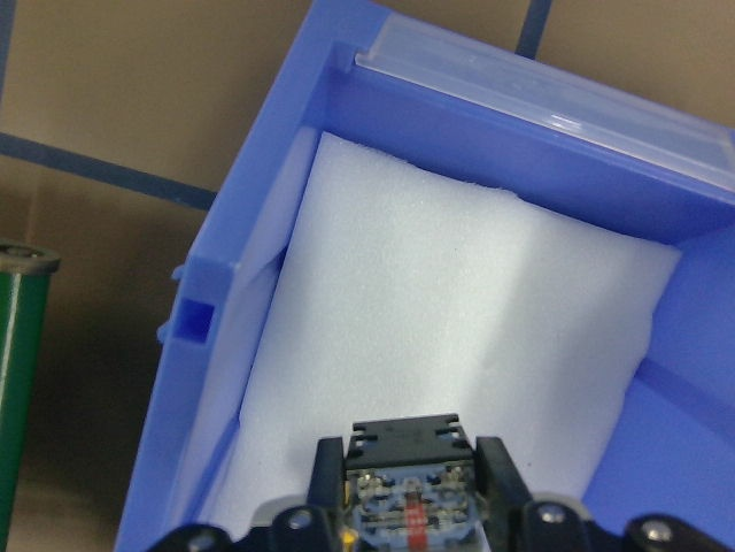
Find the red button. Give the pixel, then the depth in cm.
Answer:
(415, 522), 14.2 cm

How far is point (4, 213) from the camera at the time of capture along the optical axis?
256mm

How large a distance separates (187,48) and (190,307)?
0.169 m

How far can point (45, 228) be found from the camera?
10.15 inches

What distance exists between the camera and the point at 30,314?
0.202m

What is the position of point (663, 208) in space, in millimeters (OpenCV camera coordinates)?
(123, -28, 223)

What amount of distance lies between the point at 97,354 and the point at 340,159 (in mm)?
159

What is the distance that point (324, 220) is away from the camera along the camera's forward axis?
0.234 m

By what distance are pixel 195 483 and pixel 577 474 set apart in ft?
0.601

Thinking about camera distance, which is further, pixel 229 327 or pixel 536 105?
pixel 536 105

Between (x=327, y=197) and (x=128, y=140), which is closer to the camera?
(x=327, y=197)

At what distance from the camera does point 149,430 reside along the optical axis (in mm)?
133

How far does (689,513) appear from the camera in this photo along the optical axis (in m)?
0.205

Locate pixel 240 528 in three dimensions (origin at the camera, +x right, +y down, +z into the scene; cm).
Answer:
(-6.3, 12.3, 25.9)

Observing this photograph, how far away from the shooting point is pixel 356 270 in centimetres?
24.0

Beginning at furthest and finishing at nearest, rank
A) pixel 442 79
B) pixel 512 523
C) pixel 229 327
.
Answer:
pixel 442 79, pixel 229 327, pixel 512 523

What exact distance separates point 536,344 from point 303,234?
119mm

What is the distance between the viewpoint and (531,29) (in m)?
0.253
